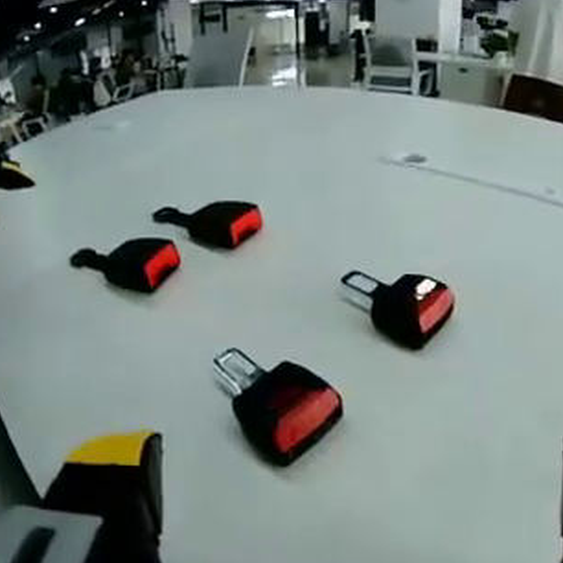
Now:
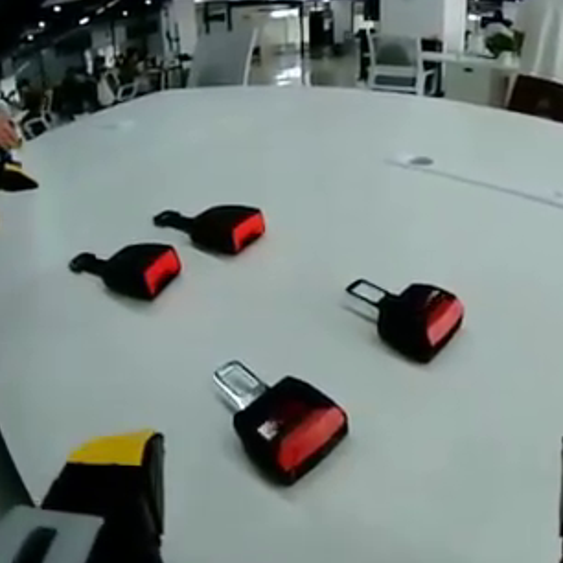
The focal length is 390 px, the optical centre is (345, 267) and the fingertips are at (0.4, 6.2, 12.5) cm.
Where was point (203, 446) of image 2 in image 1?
[202, 431]
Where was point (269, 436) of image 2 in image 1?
[266, 419]
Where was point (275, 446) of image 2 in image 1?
[272, 427]
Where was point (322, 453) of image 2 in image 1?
[318, 434]
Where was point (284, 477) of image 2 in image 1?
[281, 458]
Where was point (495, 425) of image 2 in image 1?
[487, 412]
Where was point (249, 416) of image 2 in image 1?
[247, 400]
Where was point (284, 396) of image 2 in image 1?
[280, 380]
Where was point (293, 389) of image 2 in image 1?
[289, 373]
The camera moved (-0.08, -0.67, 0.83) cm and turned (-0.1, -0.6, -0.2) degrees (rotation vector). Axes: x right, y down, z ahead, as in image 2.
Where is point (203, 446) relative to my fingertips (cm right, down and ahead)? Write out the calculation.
In image 1: (202, 431)
Lens distortion: too large to triangulate
Depth ≈ 19.9 cm
Right of the camera ≈ -8.3 cm
Down from the camera ≈ 10.4 cm
From the fingertips = (right, down, depth) - fingertips = (-8.3, 10.4, 19.9) - (0.4, 6.2, 12.5) = (-8.7, 4.2, 7.4) cm
If I closed now, would that point be between the fingertips? no
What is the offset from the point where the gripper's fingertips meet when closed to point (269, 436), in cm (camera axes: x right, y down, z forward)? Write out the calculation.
In image 1: (266, 419)
Lens distortion: too large to triangulate
Depth ≈ 17.7 cm
Right of the camera ≈ -3.8 cm
Down from the camera ≈ 8.4 cm
From the fingertips = (right, down, depth) - fingertips = (-3.8, 8.4, 17.7) - (0.4, 6.2, 12.5) = (-4.2, 2.2, 5.2) cm
If I closed now, would that point be between the fingertips? no
